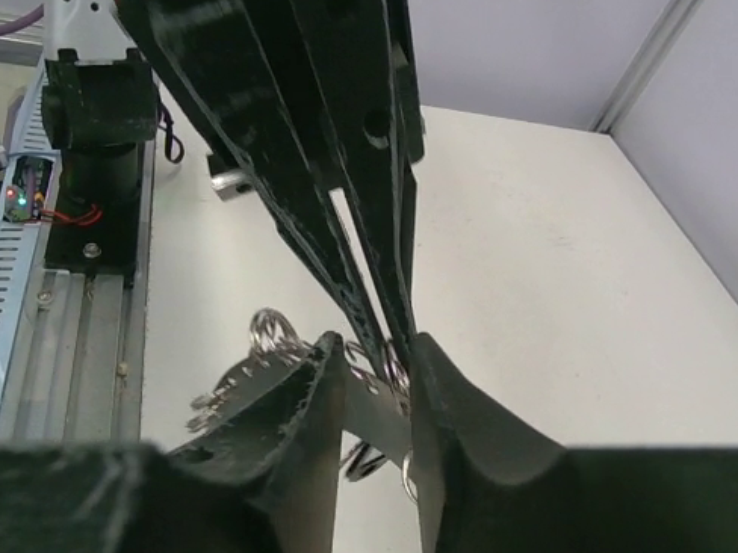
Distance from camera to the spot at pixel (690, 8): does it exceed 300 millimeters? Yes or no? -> yes
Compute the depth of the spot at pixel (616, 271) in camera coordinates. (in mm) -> Its depth is about 706 millimeters.
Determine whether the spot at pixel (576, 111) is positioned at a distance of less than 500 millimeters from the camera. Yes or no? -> no
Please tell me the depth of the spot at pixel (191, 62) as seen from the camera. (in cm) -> 13.7 centimeters or so.
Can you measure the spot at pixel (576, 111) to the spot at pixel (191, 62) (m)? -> ~0.967 meters
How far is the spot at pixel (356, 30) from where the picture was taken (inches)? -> Its depth is about 5.5 inches.
